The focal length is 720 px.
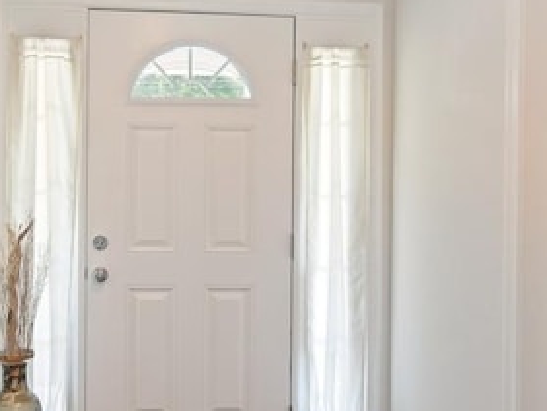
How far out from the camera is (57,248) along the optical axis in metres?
3.16

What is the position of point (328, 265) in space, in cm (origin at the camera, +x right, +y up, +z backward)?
(24, -29, -351)

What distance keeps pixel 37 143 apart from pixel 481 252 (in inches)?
73.9

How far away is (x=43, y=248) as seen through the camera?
10.3 ft

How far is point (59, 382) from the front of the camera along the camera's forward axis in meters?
3.16

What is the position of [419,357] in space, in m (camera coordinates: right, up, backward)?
(0.61, -0.65, -3.27)

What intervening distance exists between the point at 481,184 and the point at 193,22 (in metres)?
1.47

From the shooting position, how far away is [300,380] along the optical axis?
3.46 metres

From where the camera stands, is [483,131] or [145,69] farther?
[145,69]

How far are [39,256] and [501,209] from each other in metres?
1.87

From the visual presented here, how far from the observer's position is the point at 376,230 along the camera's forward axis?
3.55 m

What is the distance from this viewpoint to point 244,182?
343 cm

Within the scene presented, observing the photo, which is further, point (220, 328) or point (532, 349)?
point (220, 328)

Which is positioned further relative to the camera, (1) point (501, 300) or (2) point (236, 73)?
(2) point (236, 73)

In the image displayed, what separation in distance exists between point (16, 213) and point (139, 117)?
2.33ft

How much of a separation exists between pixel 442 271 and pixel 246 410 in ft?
3.64

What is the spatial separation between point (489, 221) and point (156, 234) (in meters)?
1.41

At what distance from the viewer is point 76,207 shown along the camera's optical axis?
3.19 m

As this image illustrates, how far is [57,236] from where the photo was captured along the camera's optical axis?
3.16 meters

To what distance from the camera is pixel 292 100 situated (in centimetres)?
349

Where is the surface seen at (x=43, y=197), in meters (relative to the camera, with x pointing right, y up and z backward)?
(-1.03, 0.04, -3.15)
